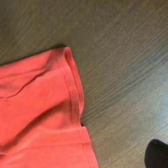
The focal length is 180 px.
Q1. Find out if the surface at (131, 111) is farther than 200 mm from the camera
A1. Yes.

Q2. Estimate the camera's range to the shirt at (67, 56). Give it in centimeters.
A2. About 27.9 cm.

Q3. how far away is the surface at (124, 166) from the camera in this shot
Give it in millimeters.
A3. Somewhere near 310 mm.

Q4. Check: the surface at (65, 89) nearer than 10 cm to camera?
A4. No.

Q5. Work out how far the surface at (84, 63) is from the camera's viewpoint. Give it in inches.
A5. It's about 11.0 in away.

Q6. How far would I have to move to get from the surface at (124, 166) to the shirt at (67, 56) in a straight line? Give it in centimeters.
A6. roughly 20.7 cm

